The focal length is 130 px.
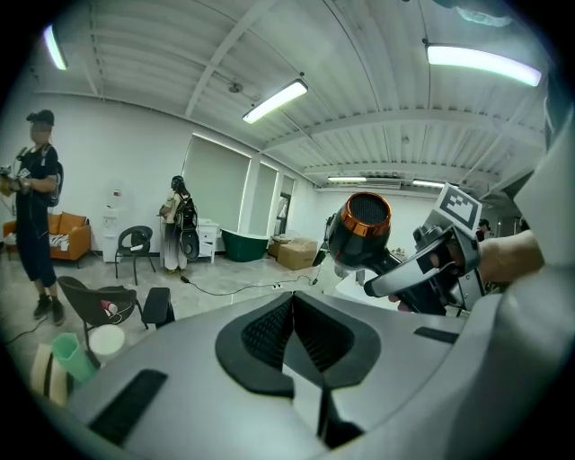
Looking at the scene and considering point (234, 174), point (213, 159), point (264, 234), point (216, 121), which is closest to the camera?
point (216, 121)

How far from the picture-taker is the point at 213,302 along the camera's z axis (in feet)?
4.441

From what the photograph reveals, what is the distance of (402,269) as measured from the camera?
11.9 centimetres

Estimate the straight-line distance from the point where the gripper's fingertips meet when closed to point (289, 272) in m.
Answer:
2.752

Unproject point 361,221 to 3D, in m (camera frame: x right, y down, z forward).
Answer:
(0.078, -0.007, 0.136)

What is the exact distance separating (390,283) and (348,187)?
5078mm

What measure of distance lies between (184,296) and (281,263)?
2126mm

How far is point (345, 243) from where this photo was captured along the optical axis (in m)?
0.156

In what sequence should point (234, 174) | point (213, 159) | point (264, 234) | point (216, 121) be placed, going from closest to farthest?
1. point (216, 121)
2. point (213, 159)
3. point (234, 174)
4. point (264, 234)

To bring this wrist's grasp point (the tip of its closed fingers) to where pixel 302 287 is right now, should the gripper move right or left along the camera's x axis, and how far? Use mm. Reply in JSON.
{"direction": "right", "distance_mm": 214}

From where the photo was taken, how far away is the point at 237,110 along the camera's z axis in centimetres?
185.8

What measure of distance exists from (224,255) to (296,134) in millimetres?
3049

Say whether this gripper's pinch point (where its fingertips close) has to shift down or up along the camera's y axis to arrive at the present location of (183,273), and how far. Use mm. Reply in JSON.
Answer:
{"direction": "down", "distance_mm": 654}

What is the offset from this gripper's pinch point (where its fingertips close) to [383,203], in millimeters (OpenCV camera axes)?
(102, -82, 30)

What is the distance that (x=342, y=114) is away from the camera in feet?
5.496

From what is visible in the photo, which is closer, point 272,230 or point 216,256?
point 216,256

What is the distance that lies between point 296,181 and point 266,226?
1911 mm

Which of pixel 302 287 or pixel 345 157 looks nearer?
pixel 302 287

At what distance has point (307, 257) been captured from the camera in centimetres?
311.9

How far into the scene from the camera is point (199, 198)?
2.526 metres

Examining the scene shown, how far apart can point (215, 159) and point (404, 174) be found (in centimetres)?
477.4

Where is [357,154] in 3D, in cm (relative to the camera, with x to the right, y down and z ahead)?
(156.8, -171.2, 271.6)

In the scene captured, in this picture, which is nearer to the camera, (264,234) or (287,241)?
(287,241)

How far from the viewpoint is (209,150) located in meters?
2.451

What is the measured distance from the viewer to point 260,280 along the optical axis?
2.143 metres

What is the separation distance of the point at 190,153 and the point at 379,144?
12.377 feet

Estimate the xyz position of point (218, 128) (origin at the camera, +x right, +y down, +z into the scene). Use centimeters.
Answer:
(-141.8, -200.2, 219.3)
